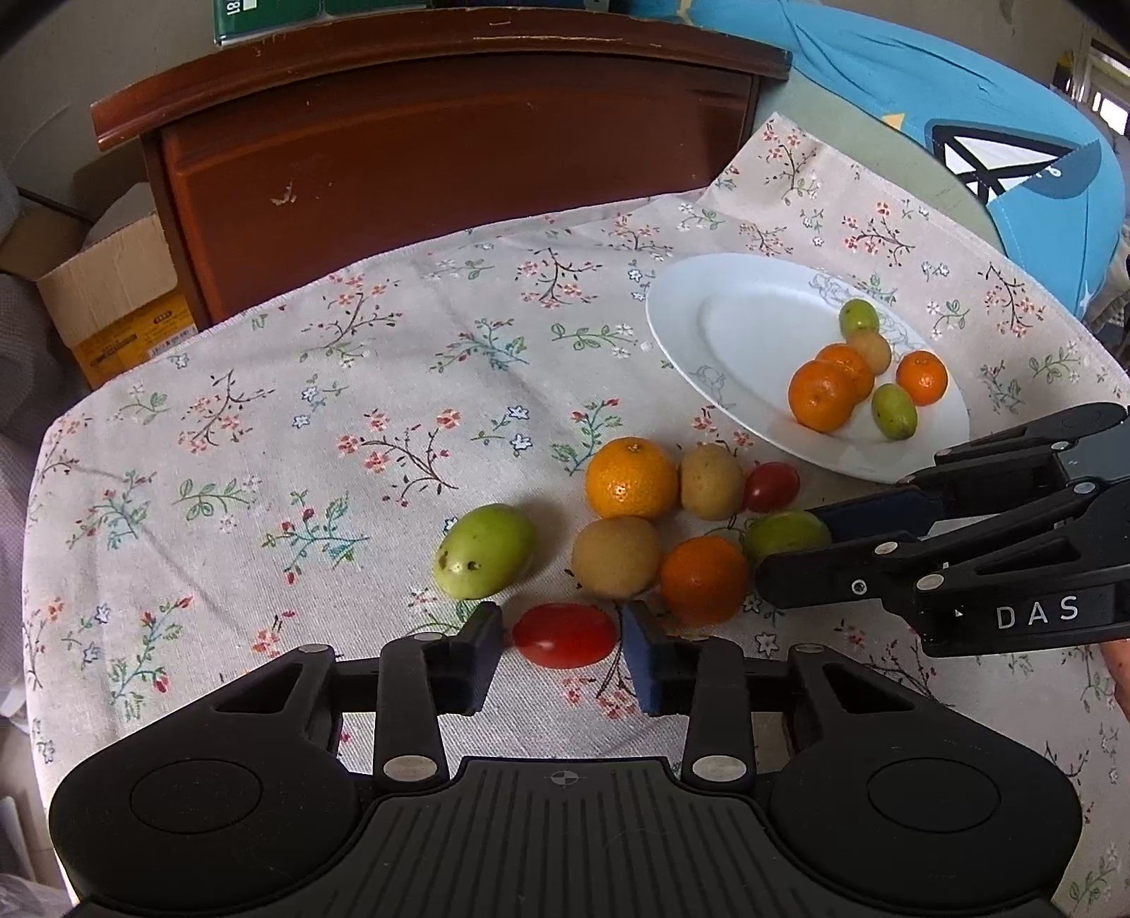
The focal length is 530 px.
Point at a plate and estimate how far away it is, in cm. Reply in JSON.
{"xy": [735, 323], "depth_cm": 28.7}
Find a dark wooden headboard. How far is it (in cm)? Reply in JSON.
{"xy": [308, 151], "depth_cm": 22.2}
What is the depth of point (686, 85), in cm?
30.7
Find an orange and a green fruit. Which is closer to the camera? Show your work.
Orange: at (629, 479), depth ≈ 18.4 cm
Green fruit: at (484, 553), depth ≈ 16.3 cm
Comparison: 16.3 < 18.4
Closer: green fruit
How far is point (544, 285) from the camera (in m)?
0.298
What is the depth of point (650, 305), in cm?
26.9
